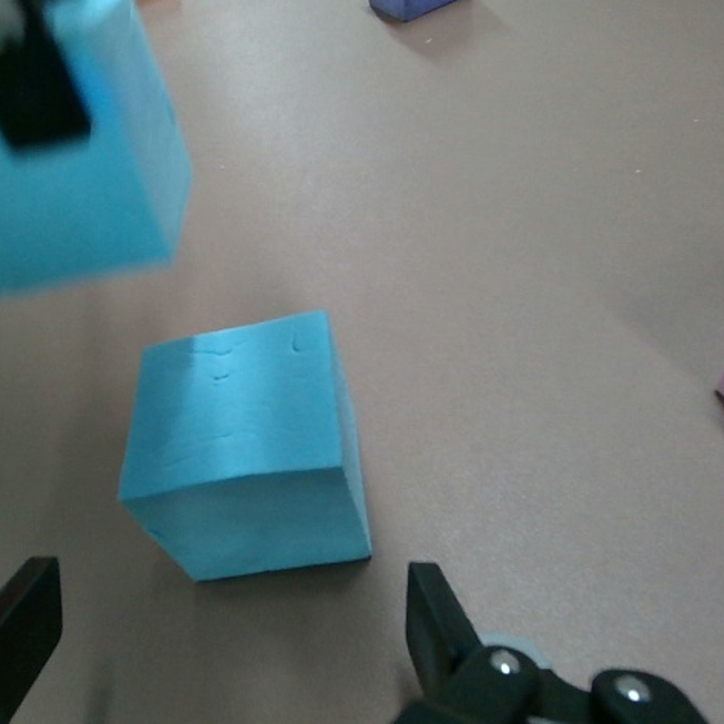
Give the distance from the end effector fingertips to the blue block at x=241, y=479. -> 2.9 cm
